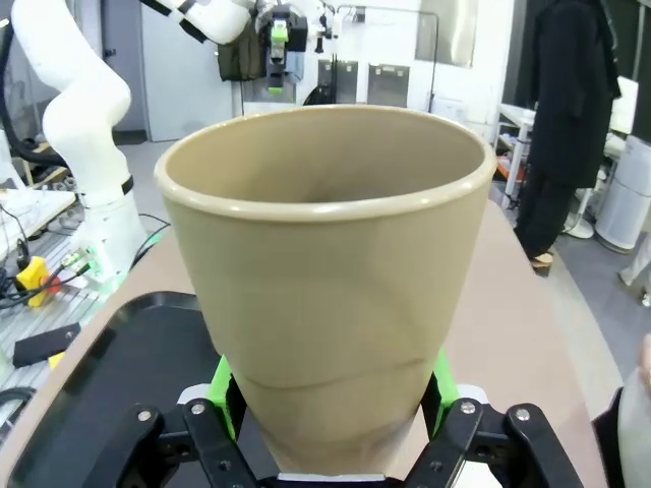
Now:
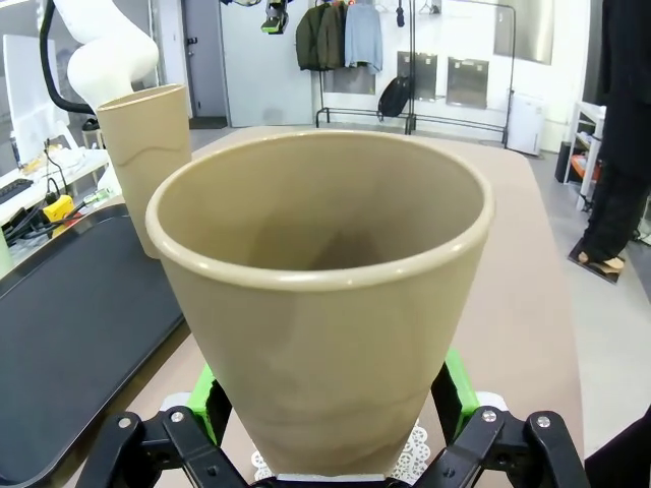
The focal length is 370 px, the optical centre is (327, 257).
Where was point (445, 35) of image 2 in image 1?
[367, 42]
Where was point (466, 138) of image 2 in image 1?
hidden
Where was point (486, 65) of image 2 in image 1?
[407, 70]
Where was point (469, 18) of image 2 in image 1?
[391, 25]
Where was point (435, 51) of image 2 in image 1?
[356, 58]
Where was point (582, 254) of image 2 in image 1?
hidden
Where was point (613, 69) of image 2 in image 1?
[543, 82]
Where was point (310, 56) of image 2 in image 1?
[232, 66]
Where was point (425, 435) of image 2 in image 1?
hidden
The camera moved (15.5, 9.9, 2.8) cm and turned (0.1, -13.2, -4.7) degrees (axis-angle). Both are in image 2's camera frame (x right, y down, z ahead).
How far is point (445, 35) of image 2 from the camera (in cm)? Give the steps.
In image 1: (367, 42)
Lens distortion: too large to triangulate
Depth ≈ 307.1 cm
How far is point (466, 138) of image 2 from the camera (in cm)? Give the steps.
In image 1: hidden, so can't triangulate
Depth ≈ 361.9 cm
